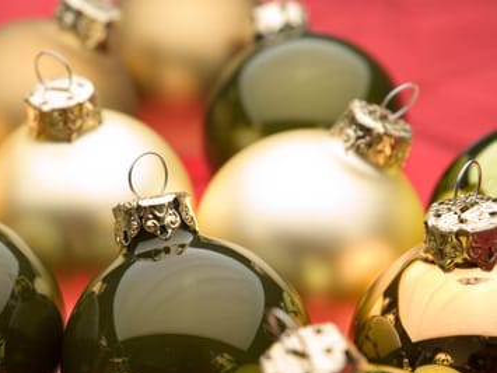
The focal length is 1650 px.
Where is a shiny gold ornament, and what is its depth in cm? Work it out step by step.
Pixel: (322, 201)
Endpoints: (205, 226), (409, 184)
Span in the image = √((409 - 205)² + (226 - 184)²) = 208 px
Actual span ≈ 3.7 cm
Depth = focal length × actual span / span in the image = 1650 × 3.7 / 208 = 29.4 cm
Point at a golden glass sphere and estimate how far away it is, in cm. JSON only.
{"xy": [72, 188], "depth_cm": 30.0}
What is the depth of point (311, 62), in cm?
33.1
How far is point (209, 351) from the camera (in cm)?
25.0
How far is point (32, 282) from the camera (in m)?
0.272
